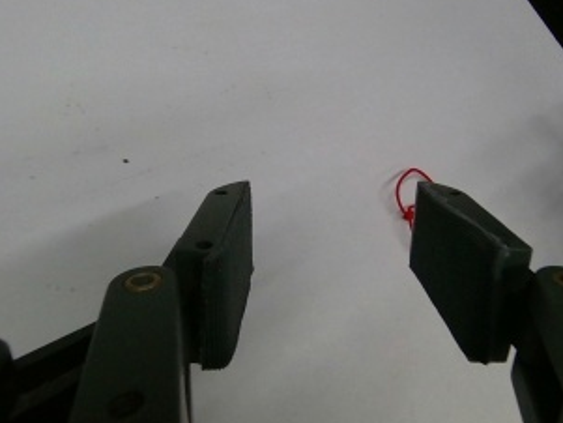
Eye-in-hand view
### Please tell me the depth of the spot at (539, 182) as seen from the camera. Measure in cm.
24.8 centimeters.

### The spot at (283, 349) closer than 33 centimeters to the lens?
yep

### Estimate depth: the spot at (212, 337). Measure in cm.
Close to 7.7 centimeters.

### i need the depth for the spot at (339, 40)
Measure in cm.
21.6 centimeters from the camera.

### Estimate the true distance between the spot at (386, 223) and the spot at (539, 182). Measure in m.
I get 0.137 meters.

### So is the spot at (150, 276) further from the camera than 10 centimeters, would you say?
nope

